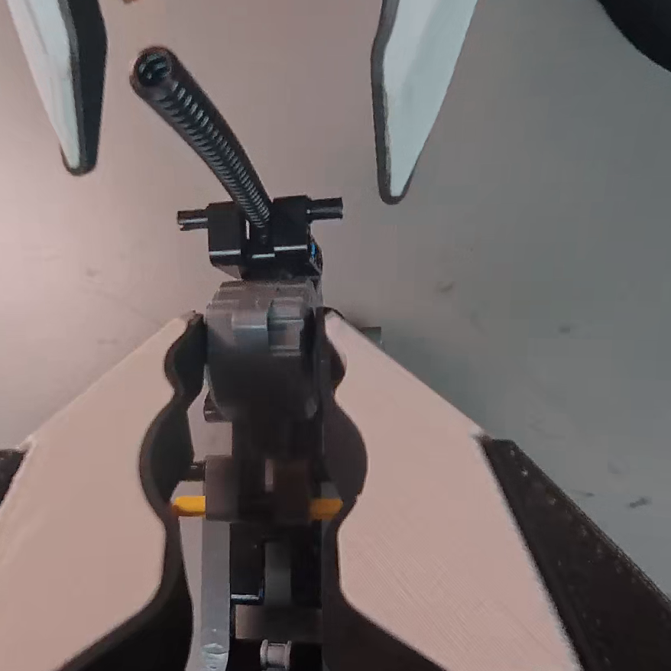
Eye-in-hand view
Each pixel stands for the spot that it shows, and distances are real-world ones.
(1) I want to know how far pixel [177, 79] is from pixel [478, 40]. No need to be exact.
Solution: roughly 6 inches
(2) What's the depth to pixel [140, 383]? No need to be exact.
Solution: roughly 4 inches
(3) Let me check the distance from pixel [351, 345] to pixel [430, 35]. No need to be exact.
Solution: roughly 2 inches
(4) Work out how much farther pixel [478, 40] lies from the camera than pixel [430, 35] does. No need to be exact.
Solution: roughly 4 inches
